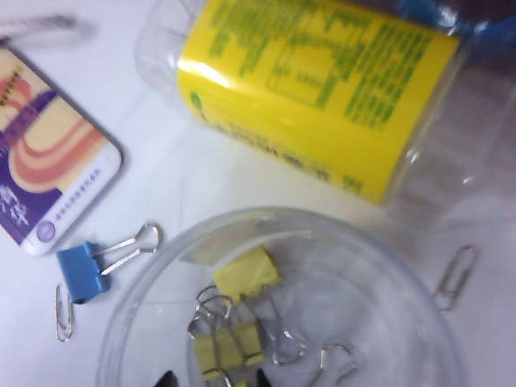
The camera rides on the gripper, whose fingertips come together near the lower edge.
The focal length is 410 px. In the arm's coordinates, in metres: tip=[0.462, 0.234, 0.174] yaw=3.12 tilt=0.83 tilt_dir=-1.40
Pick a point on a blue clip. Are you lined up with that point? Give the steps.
Blue clip: pixel (84, 272)
Spot straight below the gripper: (277, 353)
Gap right in the picture ≈ -0.090 m
Gap up in the picture ≈ 0.034 m
Picture right, in the arm's axes = (cos(yaw), sin(yaw)) = (cos(3.12), sin(3.12)) = (-1.000, 0.022)
Picture up, in the arm's axes = (-sin(yaw), cos(yaw)) = (-0.022, -1.000)
Move = gap right × picture right + gap up × picture up = -0.090 × (-1.000, 0.022) + 0.034 × (-0.022, -1.000) = (0.089, -0.036) m
Target = tip + move = (0.462, 0.234) + (0.089, -0.036) = (0.551, 0.198) m
Length of the move = √(0.089² + (-0.036)²) = 0.096 m
Lined up (within 0.02 m)? 0.096 ≥ 0.02, so no
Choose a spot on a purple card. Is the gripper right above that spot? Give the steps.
Purple card: pixel (35, 173)
Spot straight below the gripper: (277, 353)
Gap right in the picture ≈ -0.125 m
Gap up in the picture ≈ 0.085 m
Picture right, in the arm's axes = (cos(yaw), sin(yaw)) = (cos(3.12), sin(3.12)) = (-1.000, 0.022)
Picture up, in the arm's axes = (-sin(yaw), cos(yaw)) = (-0.022, -1.000)
Move = gap right × picture right + gap up × picture up = -0.125 × (-1.000, 0.022) + 0.085 × (-0.022, -1.000) = (0.123, -0.088) m
Target = tip + move = (0.462, 0.234) + (0.123, -0.088) = (0.585, 0.146) m
Length of the move = √(0.123² + (-0.088)²) = 0.151 m
Lined up (within 0.02 m)? 0.151 ≥ 0.02, so no
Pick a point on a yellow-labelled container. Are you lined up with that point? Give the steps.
Yellow-labelled container: pixel (323, 81)
Spot straight below the gripper: (277, 353)
Gap right in the picture ≈ 0.025 m
Gap up in the picture ≈ 0.087 m
Picture right, in the arm's axes = (cos(yaw), sin(yaw)) = (cos(3.12), sin(3.12)) = (-1.000, 0.022)
Picture up, in the arm's axes = (-sin(yaw), cos(yaw)) = (-0.022, -1.000)
Move = gap right × picture right + gap up × picture up = 0.025 × (-1.000, 0.022) + 0.087 × (-0.022, -1.000) = (-0.027, -0.086) m
Target = tip + move = (0.462, 0.234) + (-0.027, -0.086) = (0.435, 0.148) m
Length of the move = √((-0.027)² + (-0.086)²) = 0.090 m
Lined up (within 0.02 m)? 0.090 ≥ 0.02, so no
